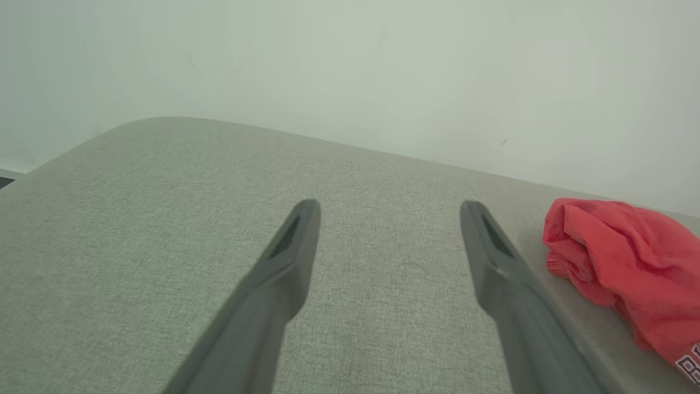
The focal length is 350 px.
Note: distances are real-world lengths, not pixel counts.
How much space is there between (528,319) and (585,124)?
2.321 feet

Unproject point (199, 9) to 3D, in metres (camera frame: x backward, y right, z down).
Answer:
(-0.597, -0.248, -0.313)

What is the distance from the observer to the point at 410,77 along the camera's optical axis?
61.4 centimetres

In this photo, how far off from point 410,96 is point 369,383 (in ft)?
1.730

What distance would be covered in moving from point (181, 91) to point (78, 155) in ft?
1.091

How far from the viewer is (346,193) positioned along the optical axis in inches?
14.16

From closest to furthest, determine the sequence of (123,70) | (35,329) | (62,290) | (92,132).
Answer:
(35,329) < (62,290) < (123,70) < (92,132)

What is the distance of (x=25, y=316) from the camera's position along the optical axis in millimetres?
212

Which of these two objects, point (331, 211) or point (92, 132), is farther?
point (92, 132)

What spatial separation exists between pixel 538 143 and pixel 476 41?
9.05 inches

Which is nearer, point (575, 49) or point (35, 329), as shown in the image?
point (35, 329)

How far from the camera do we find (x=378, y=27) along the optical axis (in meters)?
0.582

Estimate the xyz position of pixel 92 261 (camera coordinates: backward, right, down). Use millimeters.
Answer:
(-250, -177, 44)

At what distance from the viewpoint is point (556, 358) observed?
5.8 cm

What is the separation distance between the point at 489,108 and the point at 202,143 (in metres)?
0.484

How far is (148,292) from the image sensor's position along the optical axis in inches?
9.21

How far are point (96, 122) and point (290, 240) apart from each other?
0.795 metres

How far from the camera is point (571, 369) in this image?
0.056 metres

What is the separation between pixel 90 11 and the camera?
24.16 inches

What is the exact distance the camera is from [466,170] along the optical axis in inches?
18.63

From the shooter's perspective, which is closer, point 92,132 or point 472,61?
point 472,61

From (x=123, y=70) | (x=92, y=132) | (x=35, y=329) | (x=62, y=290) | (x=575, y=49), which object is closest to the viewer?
(x=35, y=329)

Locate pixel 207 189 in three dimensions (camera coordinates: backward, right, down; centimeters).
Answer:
(-33.7, -13.2, -0.7)
